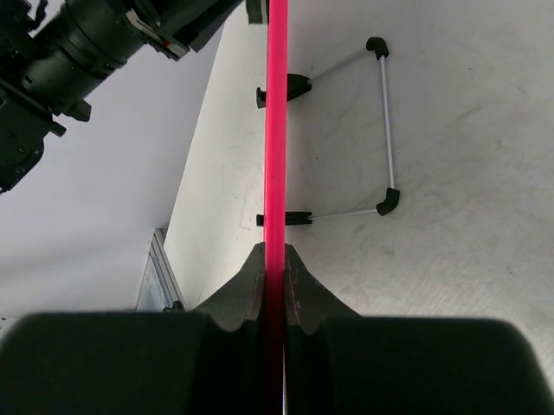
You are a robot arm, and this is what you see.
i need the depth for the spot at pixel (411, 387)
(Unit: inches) 1.2
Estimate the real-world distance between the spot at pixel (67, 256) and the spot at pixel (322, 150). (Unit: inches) 25.7
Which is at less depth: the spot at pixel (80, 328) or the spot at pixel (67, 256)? spot at pixel (80, 328)
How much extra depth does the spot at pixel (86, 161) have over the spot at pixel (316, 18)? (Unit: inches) 10.3
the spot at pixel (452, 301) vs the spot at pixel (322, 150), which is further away spot at pixel (322, 150)
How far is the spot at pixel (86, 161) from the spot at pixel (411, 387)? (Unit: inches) 28.3
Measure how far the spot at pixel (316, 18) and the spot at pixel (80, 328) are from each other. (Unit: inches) 16.2
